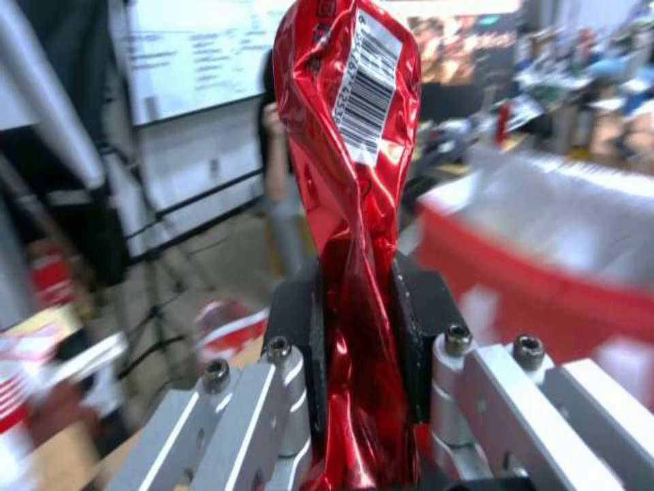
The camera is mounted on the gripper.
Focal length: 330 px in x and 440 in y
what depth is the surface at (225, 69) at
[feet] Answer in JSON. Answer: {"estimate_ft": 7.6}
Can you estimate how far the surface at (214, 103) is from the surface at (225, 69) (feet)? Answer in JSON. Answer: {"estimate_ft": 0.6}
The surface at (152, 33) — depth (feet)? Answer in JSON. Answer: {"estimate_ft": 6.3}
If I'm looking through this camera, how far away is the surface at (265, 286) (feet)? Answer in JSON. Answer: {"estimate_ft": 6.8}
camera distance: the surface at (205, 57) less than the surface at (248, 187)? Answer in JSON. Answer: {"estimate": true}
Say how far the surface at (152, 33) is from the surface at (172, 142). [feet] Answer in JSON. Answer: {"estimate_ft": 1.8}
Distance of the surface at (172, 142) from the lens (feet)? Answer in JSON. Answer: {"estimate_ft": 7.6}
